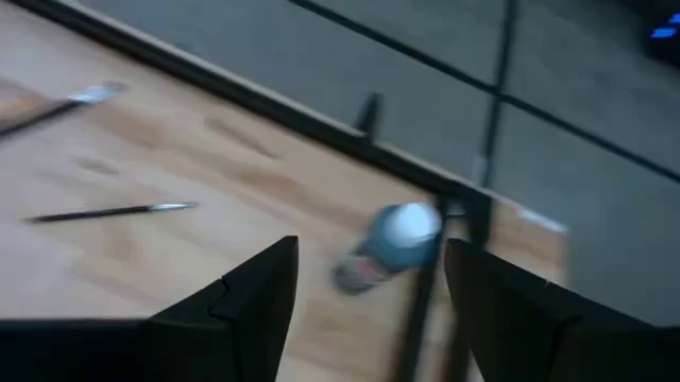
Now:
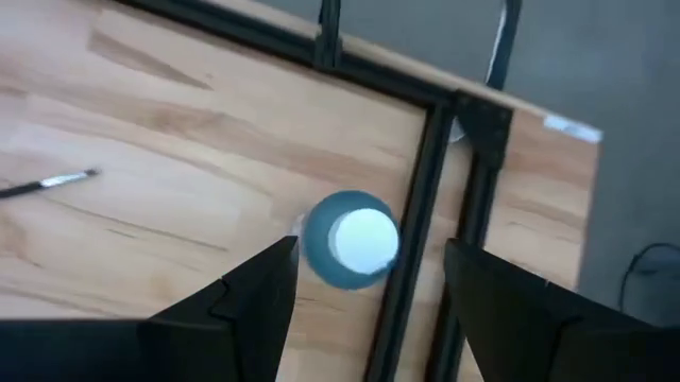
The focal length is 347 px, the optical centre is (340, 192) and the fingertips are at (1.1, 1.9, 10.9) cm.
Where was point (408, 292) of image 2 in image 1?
[419, 329]
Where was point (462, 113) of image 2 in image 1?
[462, 199]
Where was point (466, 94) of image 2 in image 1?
[462, 186]
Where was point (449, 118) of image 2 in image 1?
[452, 201]
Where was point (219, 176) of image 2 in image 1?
[280, 219]
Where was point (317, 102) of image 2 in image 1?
[356, 179]
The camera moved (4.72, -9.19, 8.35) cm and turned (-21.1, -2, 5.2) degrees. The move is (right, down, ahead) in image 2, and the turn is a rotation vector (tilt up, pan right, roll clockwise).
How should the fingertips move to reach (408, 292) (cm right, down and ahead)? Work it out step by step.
Match in image 1: (419, 329)
Lens distortion: small
With the camera's turn undone = (419, 329) rotated by (21.1, 2, -5.2) degrees = (432, 188)
Shift in y = 188 - 292 = -104 px
Pixels from centre = 188 - 192 = -4 px
Depth = (focal length * move down - pixels from centre * move ahead) / shift = (347 * (-9.19) - (-4) * 8.35) / (-104) = (-3188.93 - (-33.4)) / (-104) = -3155.53 / (-104) = 30.3 cm
Right of the camera = (x - centre x) * depth / focal length = (408 - 340) * 30.3 / 347 = 5.9 cm
Down from the camera = (y - centre y) * depth / focal length = (292 - 192) * 30.3 / 347 = 8.7 cm
From the fingertips = (right, down, depth) - fingertips = (5.9, 8.7, 30.3) - (1.1, 1.9, 10.9) = (4.8, 6.8, 19.4) cm
Between the fingers? no
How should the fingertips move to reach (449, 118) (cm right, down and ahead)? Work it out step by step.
Match in image 1: (452, 201)
Lens distortion: small
With the camera's turn undone = (452, 201) rotated by (21.1, 2, -5.2) degrees = (468, 56)
Shift in y = 56 - 118 = -62 px
Pixels from centre = 56 - 192 = -136 px
Depth = (focal length * move down - pixels from centre * move ahead) / shift = (347 * (-9.19) - (-136) * 8.35) / (-62) = (-3188.93 - (-1135.6)) / (-62) = -2053.33 / (-62) = 33.1 cm
Right of the camera = (x - centre x) * depth / focal length = (449 - 340) * 33.1 / 347 = 10.4 cm
Down from the camera = (y - centre y) * depth / focal length = (118 - 192) * 33.1 / 347 = -7.1 cm
From the fingertips = (right, down, depth) - fingertips = (10.4, -7.1, 33.1) - (1.1, 1.9, 10.9) = (9.3, -9.0, 22.2) cm
Between the fingers? no
